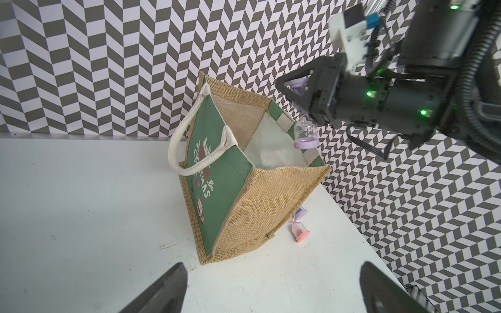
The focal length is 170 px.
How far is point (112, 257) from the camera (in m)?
0.273
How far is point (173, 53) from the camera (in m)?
0.390
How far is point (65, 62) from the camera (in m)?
0.315
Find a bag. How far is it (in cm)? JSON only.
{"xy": [248, 178], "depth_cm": 21.3}
